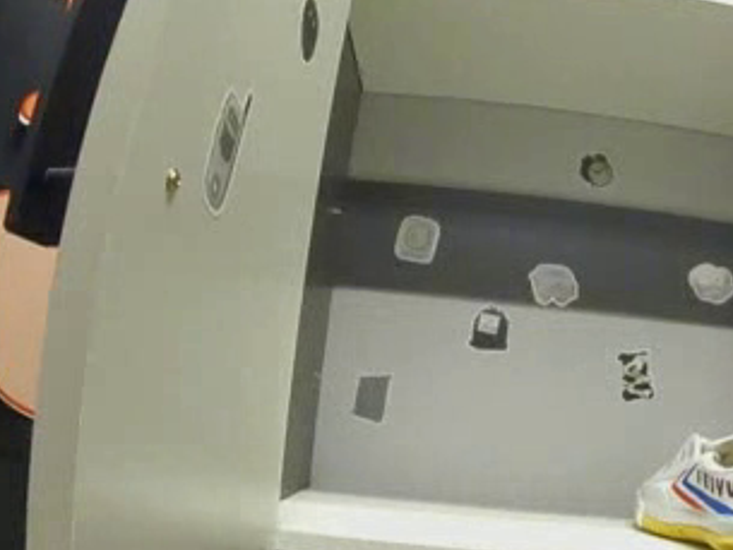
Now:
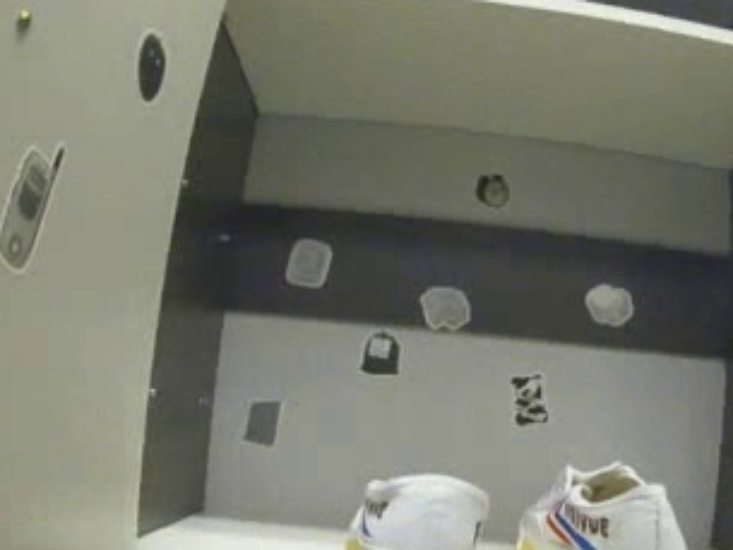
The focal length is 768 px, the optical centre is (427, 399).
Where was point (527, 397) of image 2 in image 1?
[633, 373]
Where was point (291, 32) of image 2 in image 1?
[407, 9]
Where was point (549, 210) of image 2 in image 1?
[651, 190]
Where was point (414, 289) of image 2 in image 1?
[522, 266]
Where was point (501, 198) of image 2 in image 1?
[604, 177]
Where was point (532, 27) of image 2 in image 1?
[644, 6]
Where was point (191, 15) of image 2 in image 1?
out of view
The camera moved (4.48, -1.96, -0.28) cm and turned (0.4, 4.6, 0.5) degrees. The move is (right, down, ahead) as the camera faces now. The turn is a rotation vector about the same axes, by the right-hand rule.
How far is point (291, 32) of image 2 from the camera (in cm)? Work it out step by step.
Match in image 1: (407, 9)
Lens distortion: too large to triangulate
Depth ~ 57.6 cm
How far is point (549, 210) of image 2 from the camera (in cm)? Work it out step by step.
Match in image 1: (651, 190)
Lens distortion: too large to triangulate
Depth ~ 74.0 cm
